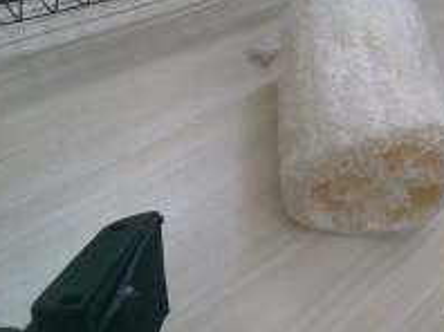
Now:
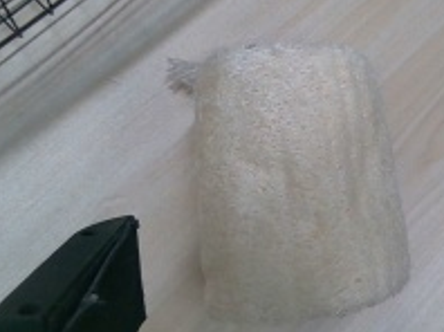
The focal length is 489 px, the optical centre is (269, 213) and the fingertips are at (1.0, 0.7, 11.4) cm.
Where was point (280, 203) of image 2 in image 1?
[364, 63]
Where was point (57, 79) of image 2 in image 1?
[158, 32]
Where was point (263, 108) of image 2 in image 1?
[348, 7]
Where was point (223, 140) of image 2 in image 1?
[314, 31]
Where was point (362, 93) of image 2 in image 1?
[420, 18]
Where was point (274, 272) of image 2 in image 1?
[364, 104]
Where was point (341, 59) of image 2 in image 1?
out of view
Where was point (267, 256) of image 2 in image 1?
[356, 93]
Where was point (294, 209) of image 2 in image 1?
[377, 65]
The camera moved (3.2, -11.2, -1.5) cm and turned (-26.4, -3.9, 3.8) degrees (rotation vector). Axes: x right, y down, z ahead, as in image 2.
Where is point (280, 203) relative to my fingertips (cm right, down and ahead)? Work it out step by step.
Match in image 1: (364, 63)
Lens distortion: small
Corrected for the turn = (364, 63) rotated by (26.4, 3.9, -3.8) degrees = (414, -268)
Shift in y = -268 - 203 = -471 px
Pixels from centre = -268 - 213 = -481 px
Depth = (focal length * move down - pixels from centre * move ahead) / shift = (489 * (-11.2) - (-481) * (-1.5)) / (-471) = (-5476.8 - 721.5) / (-471) = -6198.3 / (-471) = 13.2 cm
Right of the camera = (x - centre x) * depth / focal length = (280 - 269) * 13.2 / 489 = 0.3 cm
Down from the camera = (y - centre y) * depth / focal length = (203 - 213) * 13.2 / 489 = -0.3 cm
Offset = (right, down, depth) - fingertips = (0.3, -0.3, 13.2) - (1.0, 0.7, 11.4) = (-0.7, -1.0, 1.8) cm
Between the fingers? no
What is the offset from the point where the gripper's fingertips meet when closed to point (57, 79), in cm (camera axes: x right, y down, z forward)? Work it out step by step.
Match in image 1: (158, 32)
Lens distortion: small
Corrected for the turn = (158, 32) rotated by (26.4, 3.9, -3.8) degrees = (135, -288)
Shift in y = -288 - 79 = -367 px
Pixels from centre = -288 - 213 = -501 px
Depth = (focal length * move down - pixels from centre * move ahead) / shift = (489 * (-11.2) - (-501) * (-1.5)) / (-367) = (-5476.8 - 751.5) / (-367) = -6228.3 / (-367) = 17.0 cm
Right of the camera = (x - centre x) * depth / focal length = (57 - 269) * 17.0 / 489 = -7.4 cm
Down from the camera = (y - centre y) * depth / focal length = (79 - 213) * 17.0 / 489 = -4.7 cm
Offset = (right, down, depth) - fingertips = (-7.4, -4.7, 17.0) - (1.0, 0.7, 11.4) = (-8.4, -5.4, 5.6) cm
Between the fingers? no
